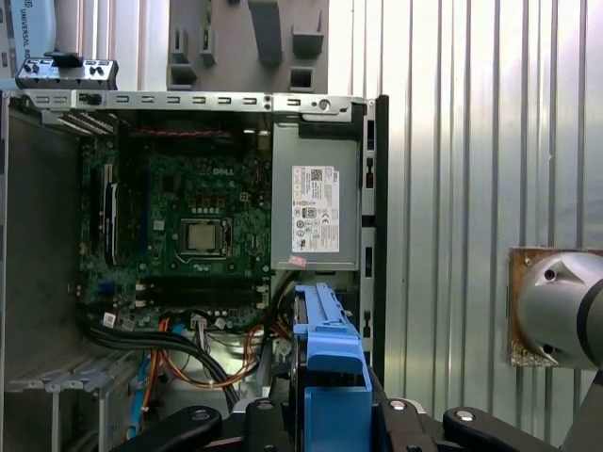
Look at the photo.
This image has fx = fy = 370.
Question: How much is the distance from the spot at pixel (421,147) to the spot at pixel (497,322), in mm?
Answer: About 257mm, straight-line.

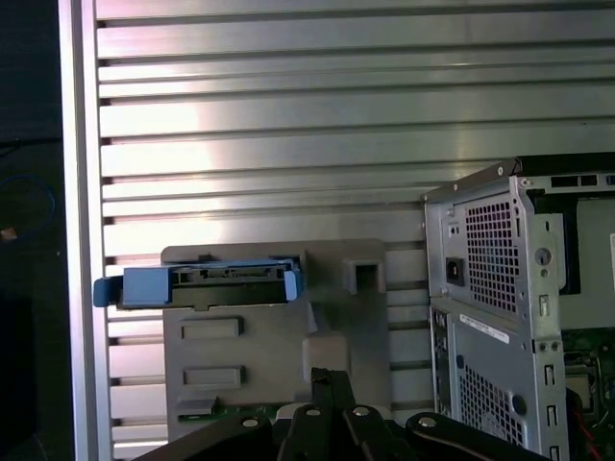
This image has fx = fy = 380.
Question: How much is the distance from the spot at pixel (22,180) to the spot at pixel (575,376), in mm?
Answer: About 1468mm, straight-line.

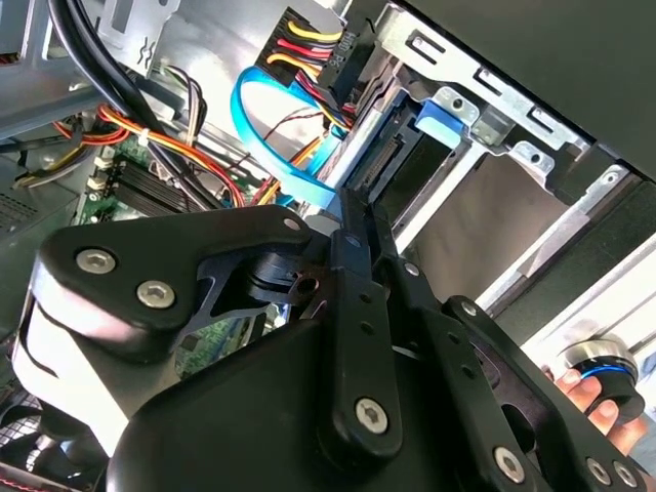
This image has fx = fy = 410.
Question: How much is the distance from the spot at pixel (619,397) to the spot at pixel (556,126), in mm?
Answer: About 336mm, straight-line.

